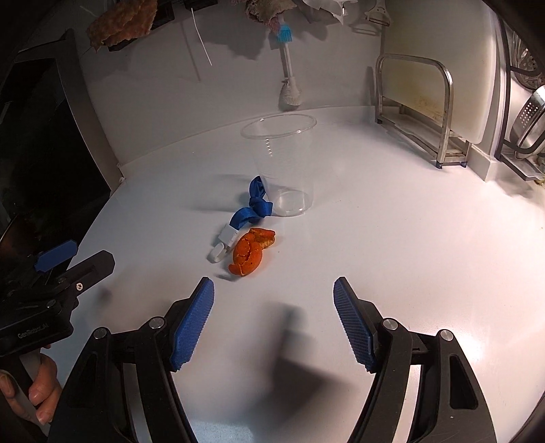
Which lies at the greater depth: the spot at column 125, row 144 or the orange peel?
the spot at column 125, row 144
